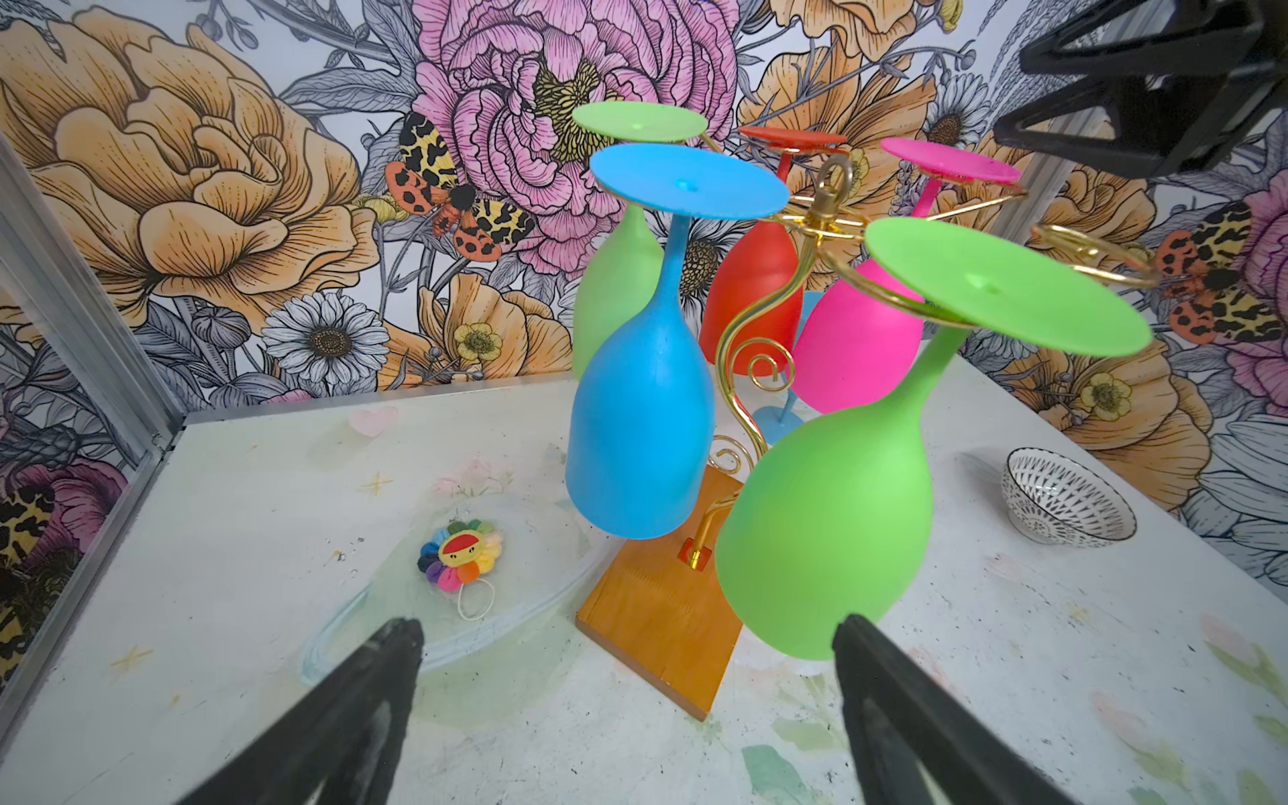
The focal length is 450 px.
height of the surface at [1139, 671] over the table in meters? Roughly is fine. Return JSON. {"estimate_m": 0.00}
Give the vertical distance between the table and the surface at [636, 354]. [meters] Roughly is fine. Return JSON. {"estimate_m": 0.27}
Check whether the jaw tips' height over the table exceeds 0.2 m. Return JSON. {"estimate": true}
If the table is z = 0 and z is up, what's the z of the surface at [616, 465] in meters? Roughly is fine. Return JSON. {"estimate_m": 0.23}
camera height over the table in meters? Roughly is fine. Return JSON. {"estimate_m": 0.39}
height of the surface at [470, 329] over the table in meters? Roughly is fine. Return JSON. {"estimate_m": 0.06}
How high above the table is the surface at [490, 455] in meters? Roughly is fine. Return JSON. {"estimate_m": 0.00}
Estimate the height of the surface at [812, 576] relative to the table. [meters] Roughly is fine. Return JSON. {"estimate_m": 0.23}
